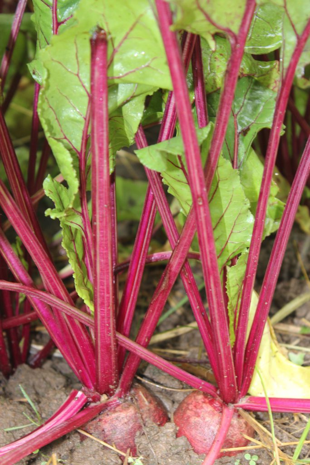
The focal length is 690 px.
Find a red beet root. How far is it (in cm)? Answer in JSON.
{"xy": [128, 419], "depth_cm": 50.5}
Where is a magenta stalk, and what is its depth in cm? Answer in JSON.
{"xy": [101, 223], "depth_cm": 45.2}
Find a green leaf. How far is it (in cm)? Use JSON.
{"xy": [219, 192], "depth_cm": 48.3}
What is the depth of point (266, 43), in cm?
47.4
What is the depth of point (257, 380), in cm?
52.6
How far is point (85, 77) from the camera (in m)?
0.453
